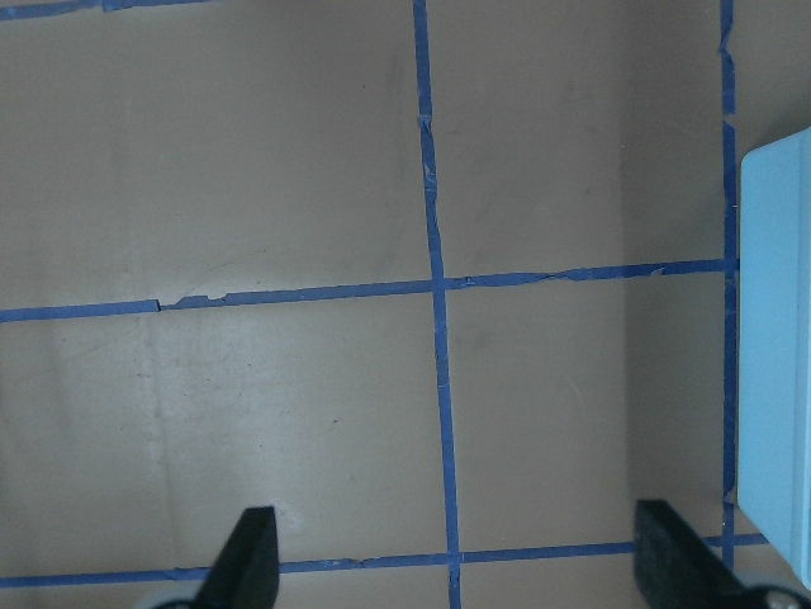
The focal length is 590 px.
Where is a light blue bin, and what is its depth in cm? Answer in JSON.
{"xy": [776, 174], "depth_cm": 42.6}
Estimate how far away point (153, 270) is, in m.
0.485
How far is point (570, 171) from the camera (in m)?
0.470
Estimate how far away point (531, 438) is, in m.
0.501
